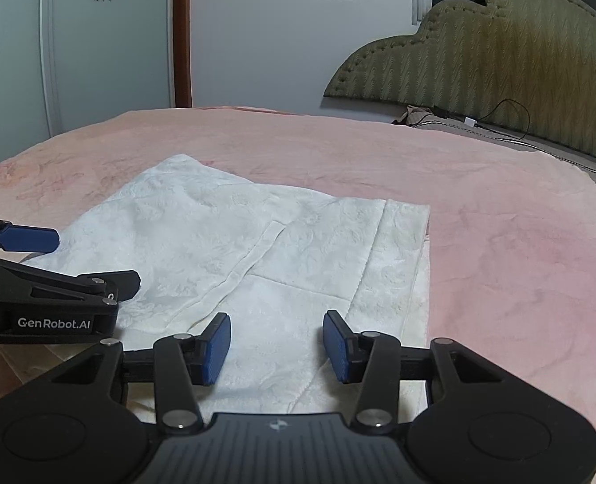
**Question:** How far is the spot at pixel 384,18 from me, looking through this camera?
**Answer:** About 122.9 centimeters.

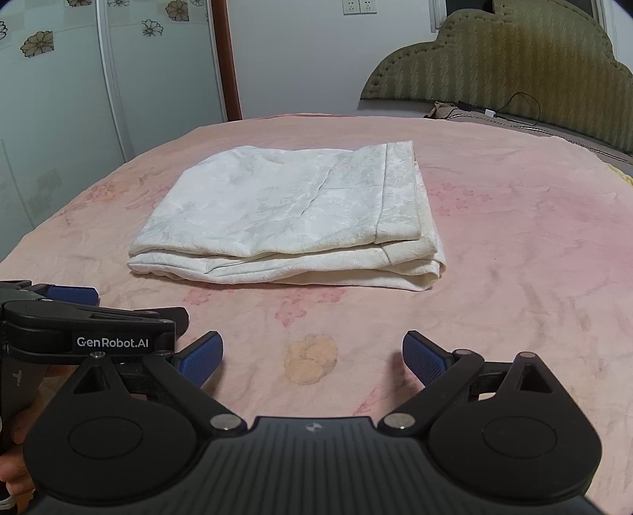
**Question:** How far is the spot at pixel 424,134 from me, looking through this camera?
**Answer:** About 57.3 centimeters.

